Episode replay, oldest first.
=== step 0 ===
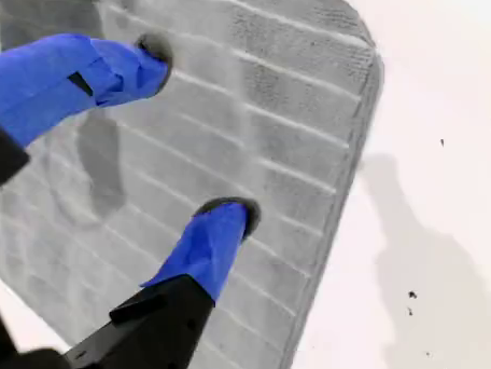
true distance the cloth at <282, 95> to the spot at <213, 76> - 4 cm
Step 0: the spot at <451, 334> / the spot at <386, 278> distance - 4 cm
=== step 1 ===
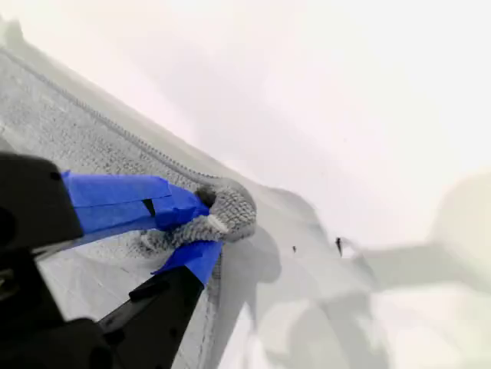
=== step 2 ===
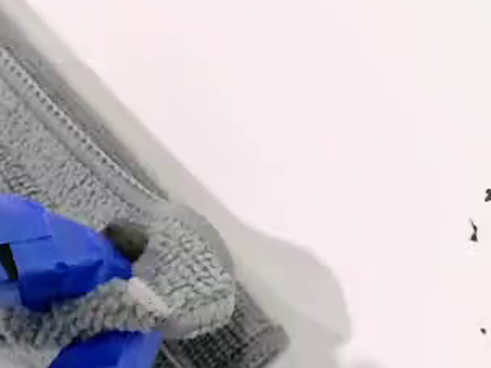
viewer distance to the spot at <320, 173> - 16 cm
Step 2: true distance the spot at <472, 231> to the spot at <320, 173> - 3 cm
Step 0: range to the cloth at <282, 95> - 22 cm
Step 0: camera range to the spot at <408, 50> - 22 cm
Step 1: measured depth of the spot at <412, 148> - 13 cm
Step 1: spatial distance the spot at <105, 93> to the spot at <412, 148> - 16 cm
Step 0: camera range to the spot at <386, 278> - 24 cm
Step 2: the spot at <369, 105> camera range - 15 cm
